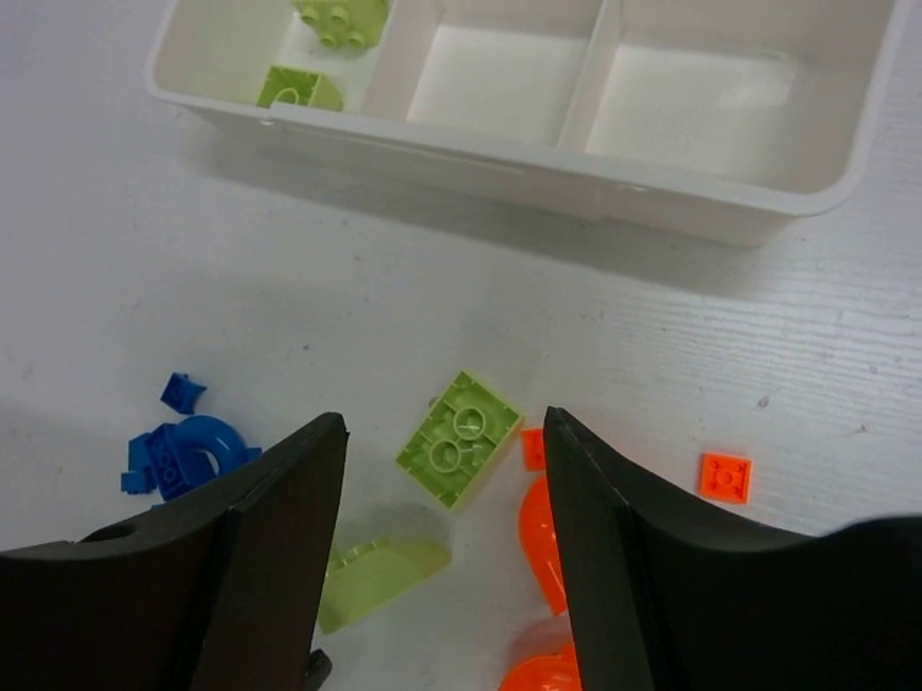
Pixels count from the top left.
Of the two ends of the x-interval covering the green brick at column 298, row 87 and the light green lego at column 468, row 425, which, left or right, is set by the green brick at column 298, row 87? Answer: Left
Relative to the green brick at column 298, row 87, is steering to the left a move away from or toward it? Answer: Toward
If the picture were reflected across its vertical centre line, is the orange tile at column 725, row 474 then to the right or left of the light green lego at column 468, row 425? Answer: Left
